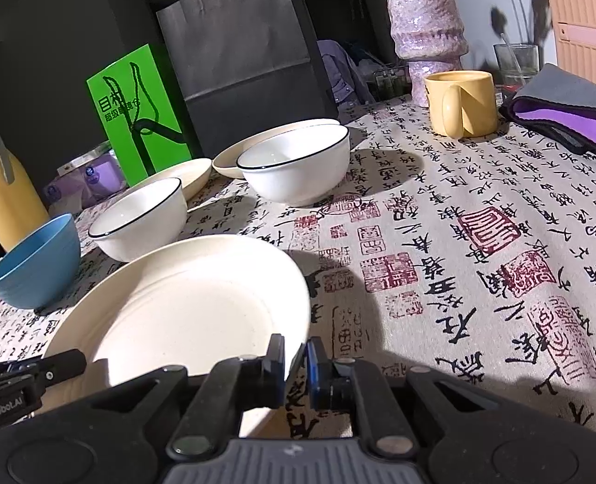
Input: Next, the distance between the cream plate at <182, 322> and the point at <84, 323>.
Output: approximately 7.9 centimeters
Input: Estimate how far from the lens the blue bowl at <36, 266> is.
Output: approximately 29.5 centimeters
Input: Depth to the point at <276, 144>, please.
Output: approximately 38.4 centimeters
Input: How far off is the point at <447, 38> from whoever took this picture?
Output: approximately 47.2 centimeters
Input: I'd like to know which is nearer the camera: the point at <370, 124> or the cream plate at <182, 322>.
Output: the cream plate at <182, 322>
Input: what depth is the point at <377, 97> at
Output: approximately 190.9 centimeters
